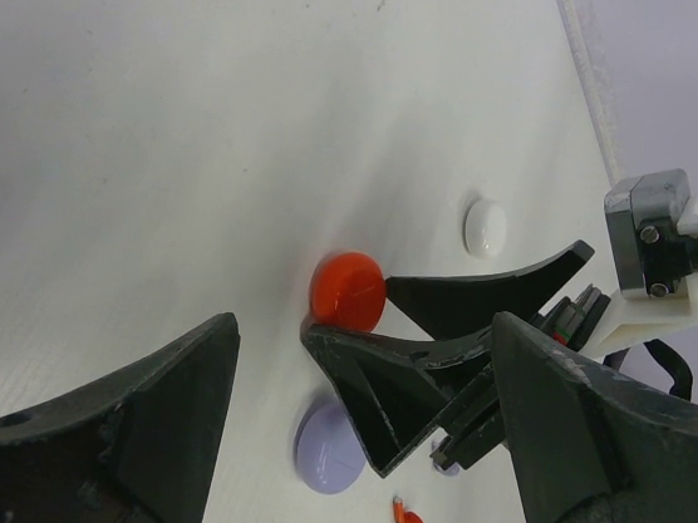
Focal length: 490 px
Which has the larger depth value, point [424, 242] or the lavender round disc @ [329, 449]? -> Point [424, 242].
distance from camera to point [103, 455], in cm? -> Roughly 7.3 cm.
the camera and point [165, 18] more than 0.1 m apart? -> Yes.
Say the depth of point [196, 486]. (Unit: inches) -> Roughly 4.4 in.
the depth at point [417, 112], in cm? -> Roughly 32.5 cm.
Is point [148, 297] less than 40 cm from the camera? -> Yes.
